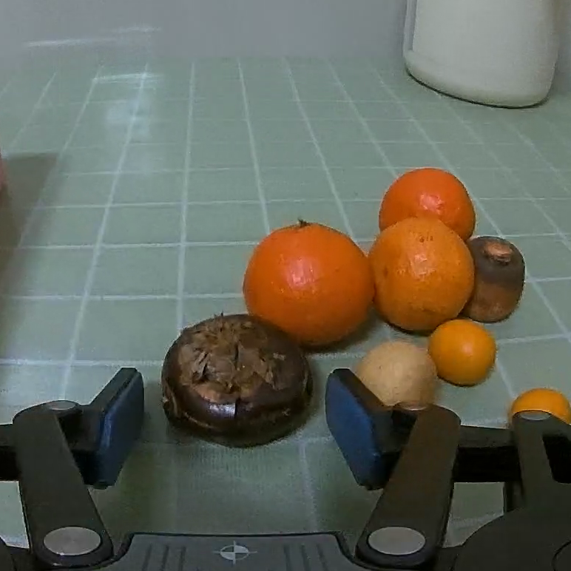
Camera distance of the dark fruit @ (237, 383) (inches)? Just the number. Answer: 5.6
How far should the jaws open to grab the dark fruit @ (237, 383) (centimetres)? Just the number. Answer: 4.1
